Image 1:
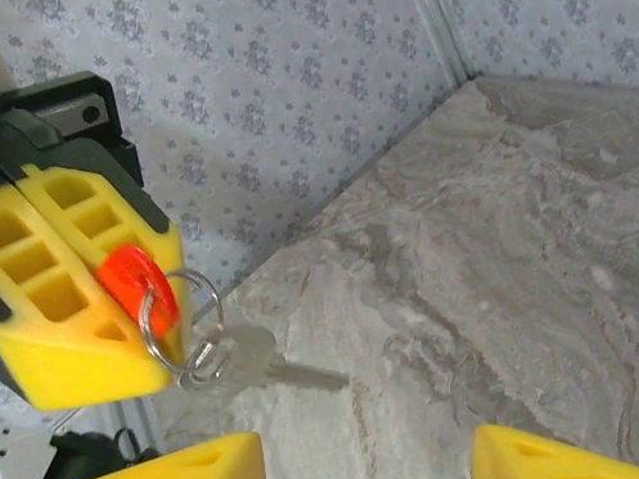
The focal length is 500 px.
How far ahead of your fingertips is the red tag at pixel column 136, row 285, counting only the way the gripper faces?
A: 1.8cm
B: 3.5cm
B: 3.5cm

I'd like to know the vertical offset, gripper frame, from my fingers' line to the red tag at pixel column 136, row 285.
1.7cm up

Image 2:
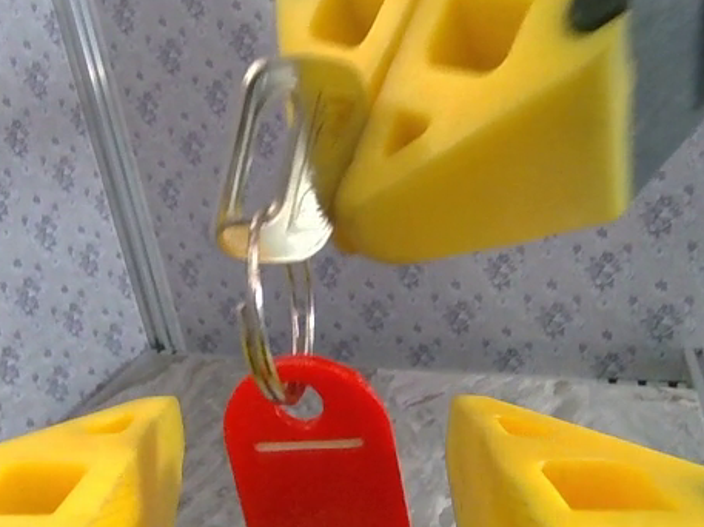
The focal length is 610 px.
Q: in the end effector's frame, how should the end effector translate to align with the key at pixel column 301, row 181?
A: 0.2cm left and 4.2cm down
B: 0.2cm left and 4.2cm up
B: 0.2cm left and 4.2cm up

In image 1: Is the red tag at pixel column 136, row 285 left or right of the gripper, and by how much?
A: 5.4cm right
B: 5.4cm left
B: 5.4cm left

